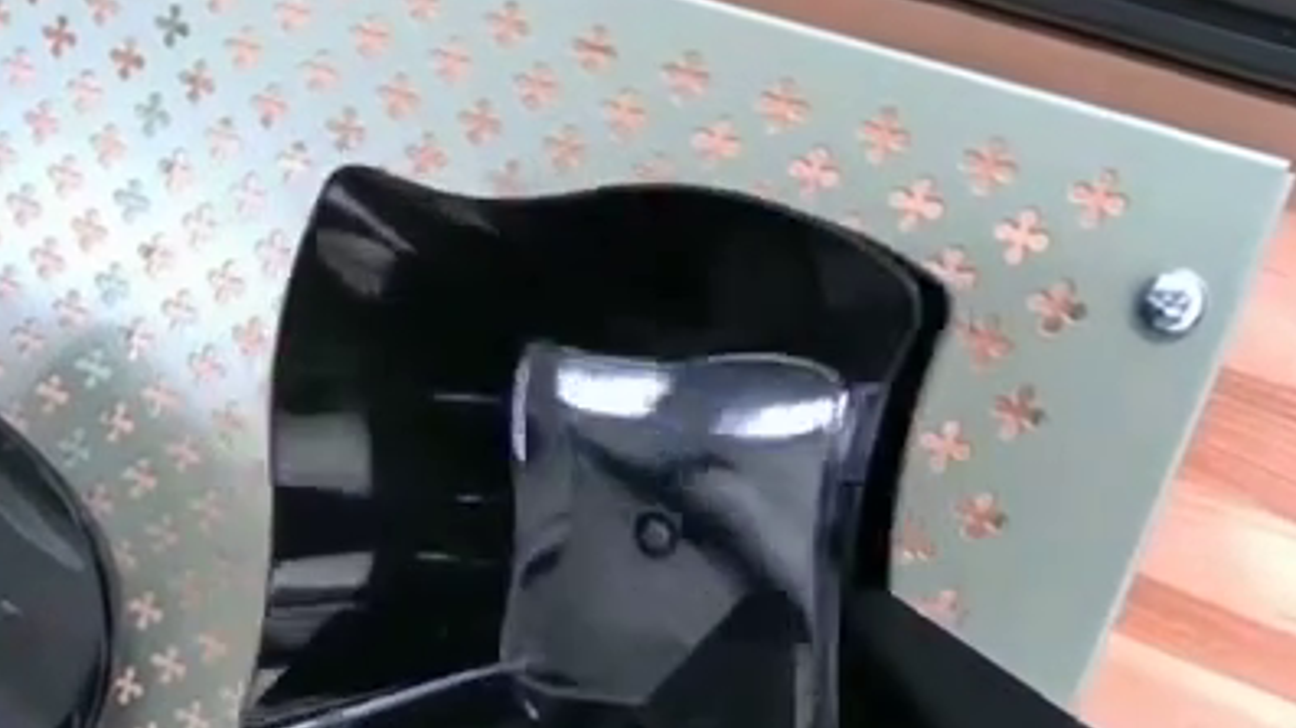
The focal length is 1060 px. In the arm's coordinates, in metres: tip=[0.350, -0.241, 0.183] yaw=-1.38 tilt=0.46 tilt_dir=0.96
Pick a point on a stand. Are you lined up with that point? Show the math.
Stand: at (648, 57)
Going straight down, the gripper lands at: (904, 560)
Gap right in the picture ≈ -0.039 m
Gap up in the picture ≈ 0.077 m
Picture right, in the arm's axes = (cos(yaw), sin(yaw)) = (cos(-1.38), sin(-1.38)) = (0.190, -0.982)
Picture up, in the arm's axes = (-sin(yaw), cos(yaw)) = (0.982, 0.190)
Move = gap right × picture right + gap up × picture up = -0.039 × (0.190, -0.982) + 0.077 × (0.982, 0.190) = (0.068, 0.053) m
New position = tip + move = (0.350, -0.241) + (0.068, 0.053) = (0.418, -0.188) m
Distance to move = √(0.068² + 0.053²) = 0.086 m
Lined up (within 0.02 m)? 0.086 ≥ 0.02, so no
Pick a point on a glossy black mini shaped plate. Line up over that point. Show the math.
Glossy black mini shaped plate: at (582, 517)
Going straight down, the gripper lands at: (904, 560)
Gap right in the picture ≈ -0.031 m
Gap up in the picture ≈ 0.010 m
Picture right, in the arm's axes = (cos(yaw), sin(yaw)) = (cos(-1.38), sin(-1.38)) = (0.190, -0.982)
Picture up, in the arm's axes = (-sin(yaw), cos(yaw)) = (0.982, 0.190)
Move = gap right × picture right + gap up × picture up = -0.031 × (0.190, -0.982) + 0.010 × (0.982, 0.190) = (0.004, 0.032) m
New position = tip + move = (0.350, -0.241) + (0.004, 0.032) = (0.354, -0.209) m
Distance to move = √(0.004² + 0.032²) = 0.032 m
Lined up before the move (within 0.02 m)? 0.032 ≥ 0.02, so no
